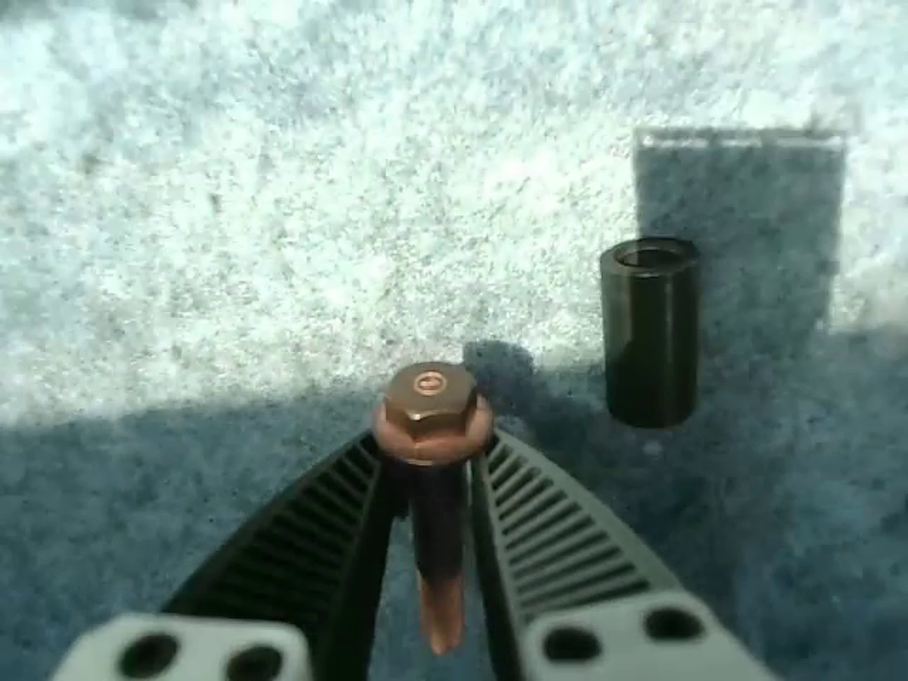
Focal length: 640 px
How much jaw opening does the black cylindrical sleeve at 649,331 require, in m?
roughly 0.017 m

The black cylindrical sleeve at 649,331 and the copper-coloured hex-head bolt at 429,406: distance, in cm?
roughly 4.1 cm

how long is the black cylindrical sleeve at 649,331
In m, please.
roughly 0.036 m

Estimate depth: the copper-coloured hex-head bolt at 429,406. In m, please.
roughly 0.112 m

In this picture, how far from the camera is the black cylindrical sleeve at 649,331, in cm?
roughly 11.3 cm

